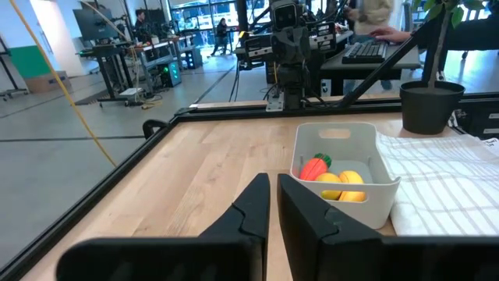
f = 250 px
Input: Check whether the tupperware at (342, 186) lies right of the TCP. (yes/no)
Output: Yes.
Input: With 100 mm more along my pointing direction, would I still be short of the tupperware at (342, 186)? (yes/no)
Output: Yes.
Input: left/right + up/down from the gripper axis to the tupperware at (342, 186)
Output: 100 mm to the right and 99 mm down.
